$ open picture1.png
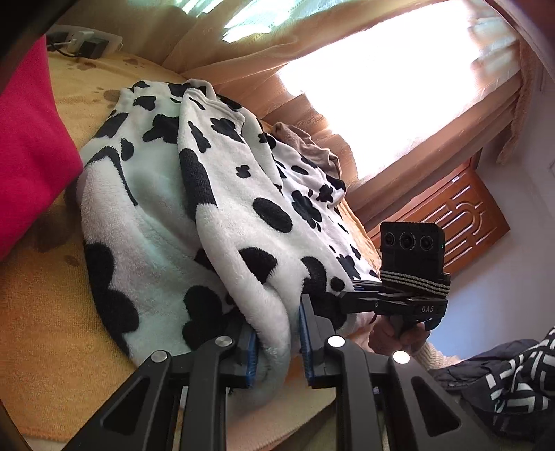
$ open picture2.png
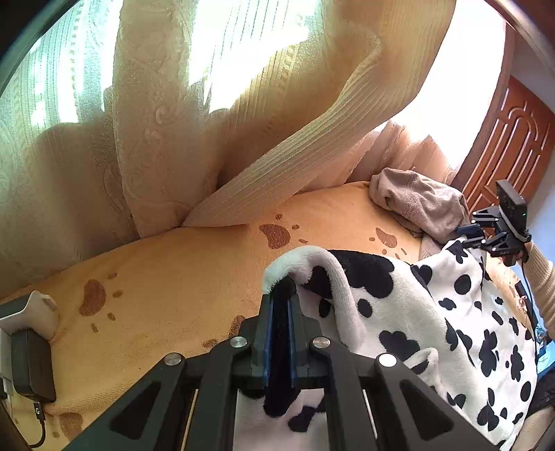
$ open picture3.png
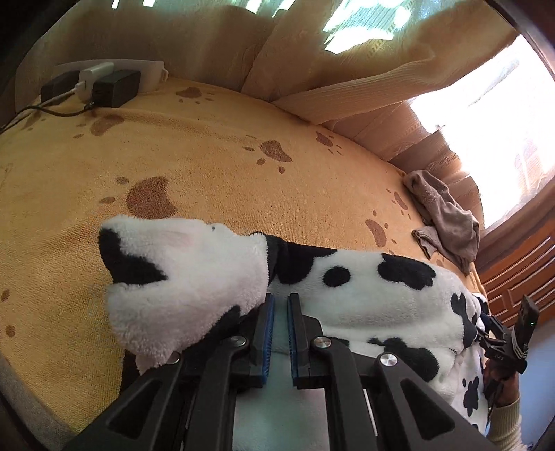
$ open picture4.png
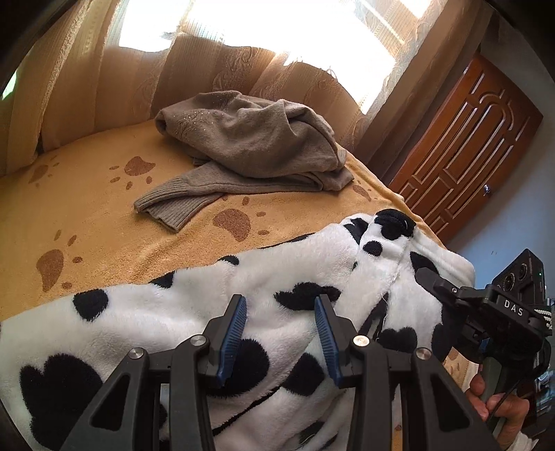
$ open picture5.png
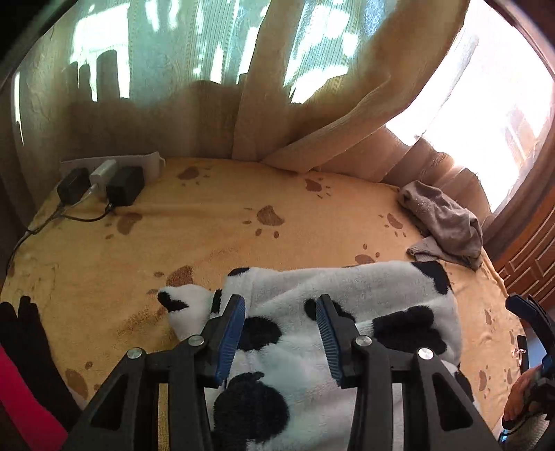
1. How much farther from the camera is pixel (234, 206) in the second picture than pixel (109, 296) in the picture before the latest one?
134 mm
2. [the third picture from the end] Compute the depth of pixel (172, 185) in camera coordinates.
152 mm
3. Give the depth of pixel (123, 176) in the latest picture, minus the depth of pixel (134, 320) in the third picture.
187 mm
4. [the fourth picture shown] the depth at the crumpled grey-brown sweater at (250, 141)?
231 mm
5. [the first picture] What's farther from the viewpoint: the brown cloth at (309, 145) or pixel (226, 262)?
the brown cloth at (309, 145)
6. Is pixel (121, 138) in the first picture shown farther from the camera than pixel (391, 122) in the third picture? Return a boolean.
false
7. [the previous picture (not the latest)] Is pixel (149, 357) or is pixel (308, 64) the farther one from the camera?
pixel (308, 64)
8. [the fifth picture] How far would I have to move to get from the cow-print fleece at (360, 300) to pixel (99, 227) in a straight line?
339 mm
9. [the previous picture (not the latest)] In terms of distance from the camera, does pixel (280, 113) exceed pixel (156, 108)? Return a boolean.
false
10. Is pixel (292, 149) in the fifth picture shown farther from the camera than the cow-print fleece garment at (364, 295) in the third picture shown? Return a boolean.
true
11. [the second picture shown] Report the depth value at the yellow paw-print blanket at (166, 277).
196 mm
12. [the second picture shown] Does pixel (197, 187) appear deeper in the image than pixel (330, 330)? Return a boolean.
true
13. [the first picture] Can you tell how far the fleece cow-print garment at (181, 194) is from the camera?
140 mm
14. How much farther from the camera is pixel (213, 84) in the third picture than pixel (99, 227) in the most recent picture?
55 mm
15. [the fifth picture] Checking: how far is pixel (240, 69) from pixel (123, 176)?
255 mm
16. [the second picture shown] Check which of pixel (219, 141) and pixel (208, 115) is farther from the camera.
pixel (219, 141)
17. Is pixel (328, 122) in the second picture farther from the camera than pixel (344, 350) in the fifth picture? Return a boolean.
true
